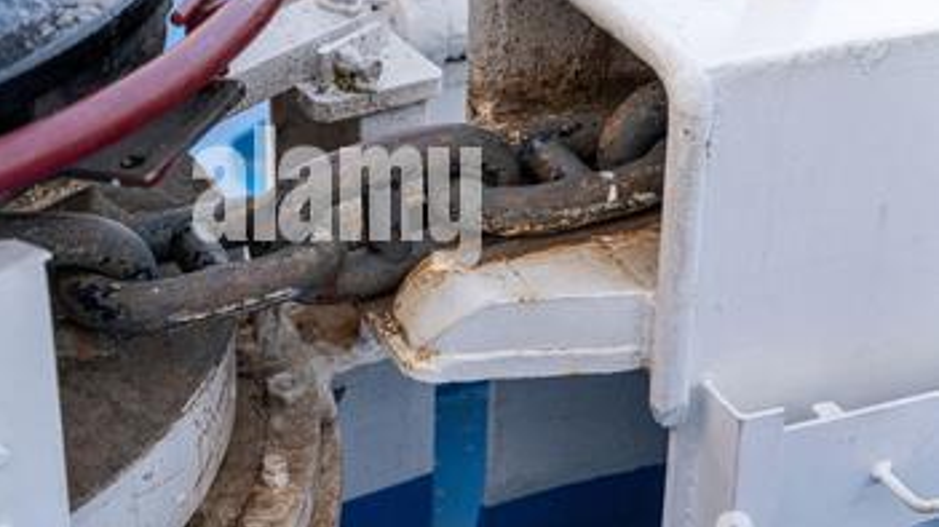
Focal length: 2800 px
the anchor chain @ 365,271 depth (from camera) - 214 centimeters.
